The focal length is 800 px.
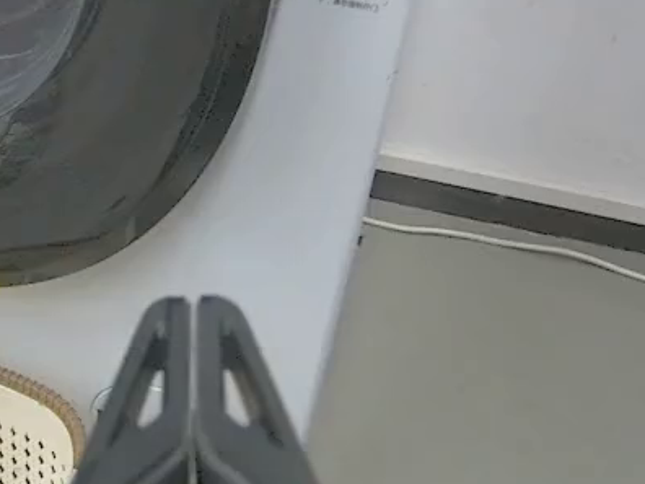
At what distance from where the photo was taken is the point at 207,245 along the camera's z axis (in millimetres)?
516

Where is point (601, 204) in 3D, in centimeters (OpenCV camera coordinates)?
(32.9, -4.3, 104.4)

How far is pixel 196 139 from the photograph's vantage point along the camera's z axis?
42.0 cm

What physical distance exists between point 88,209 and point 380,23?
0.19 meters

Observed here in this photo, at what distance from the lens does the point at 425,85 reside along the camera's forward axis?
1009 millimetres

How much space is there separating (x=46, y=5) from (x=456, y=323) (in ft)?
1.99

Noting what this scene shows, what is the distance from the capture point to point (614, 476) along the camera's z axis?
0.81 metres

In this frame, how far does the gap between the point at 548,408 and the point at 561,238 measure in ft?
0.93

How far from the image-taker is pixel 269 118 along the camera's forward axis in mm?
464

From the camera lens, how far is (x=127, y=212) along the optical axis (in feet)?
1.48

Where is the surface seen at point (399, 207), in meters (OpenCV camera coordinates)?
(0.097, -0.046, 1.089)

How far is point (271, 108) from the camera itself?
46.0cm

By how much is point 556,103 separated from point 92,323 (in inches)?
25.34

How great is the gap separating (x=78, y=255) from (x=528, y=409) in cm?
54.9

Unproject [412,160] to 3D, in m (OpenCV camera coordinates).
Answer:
(0.109, -0.102, 1.060)

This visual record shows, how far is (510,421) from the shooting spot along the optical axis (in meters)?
0.84

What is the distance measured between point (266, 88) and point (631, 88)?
648mm

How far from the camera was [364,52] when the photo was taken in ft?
1.43
